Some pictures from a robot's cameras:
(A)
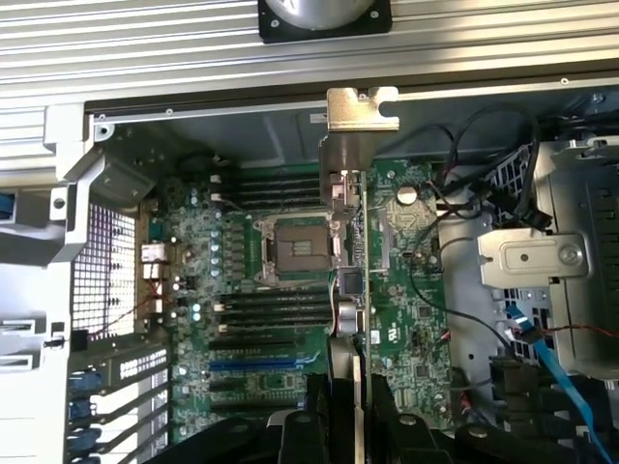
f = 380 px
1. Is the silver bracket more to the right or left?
right
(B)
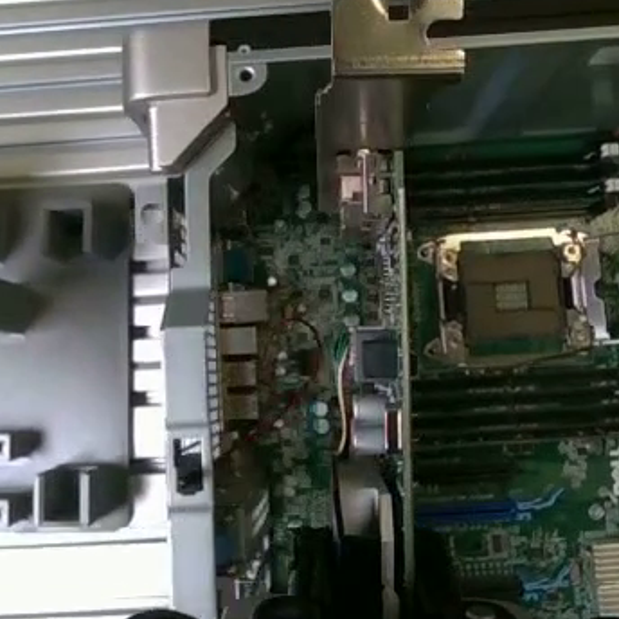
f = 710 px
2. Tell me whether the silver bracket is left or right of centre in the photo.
left
